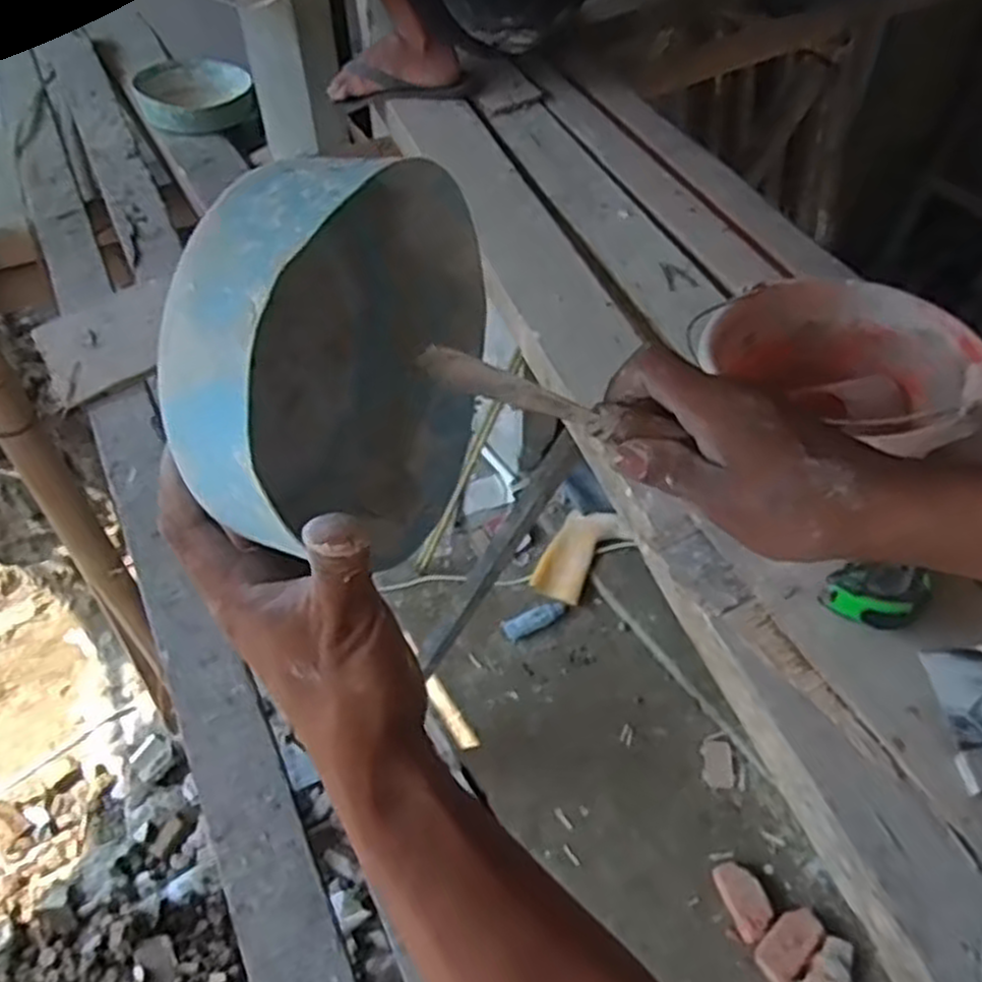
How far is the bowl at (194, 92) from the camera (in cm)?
127.7
